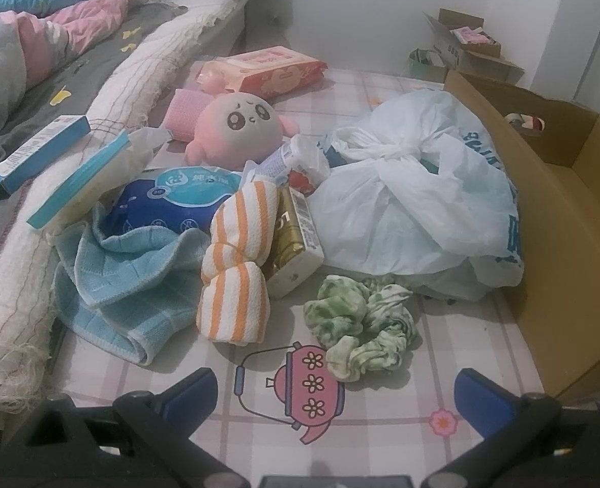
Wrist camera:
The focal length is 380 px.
(1) Looking at this photo, would you say the surface at column 381, row 69 is nearer to the camera than the surface at column 524, row 260?
A) No B) Yes
Solution: A
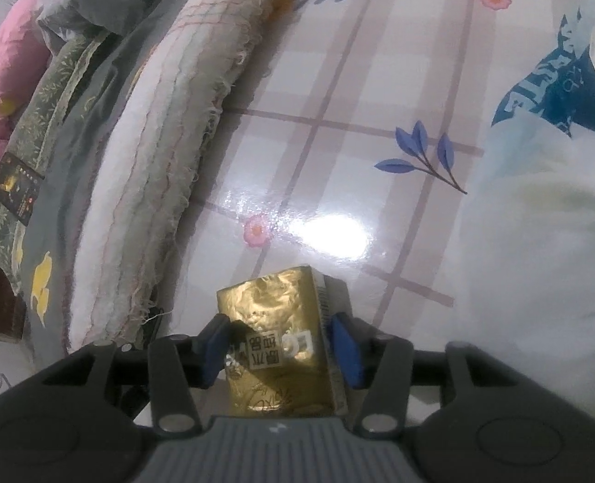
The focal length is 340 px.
(2) Looking at this photo, would you say the surface at column 437, row 116 is nearer to the camera than the surface at column 243, row 205?
A) No B) Yes
Solution: B
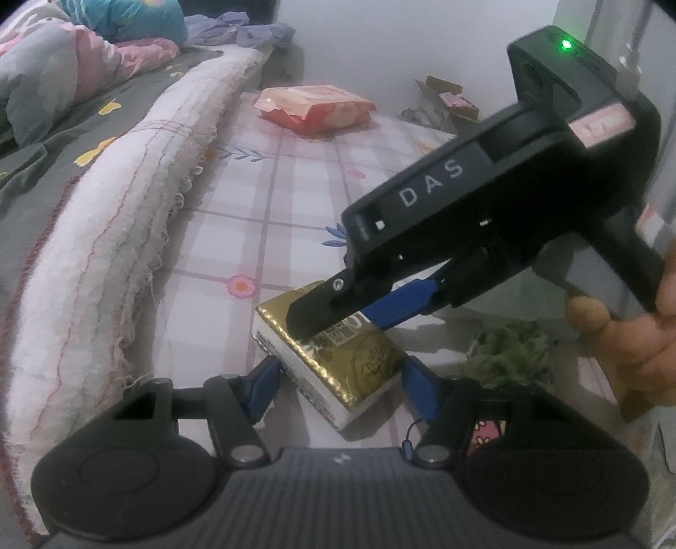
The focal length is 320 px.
(3) Looking at this photo, would you say the surface at column 447, row 65 is nearer to the camera than the surface at column 350, row 95?
A) No B) Yes
Solution: A
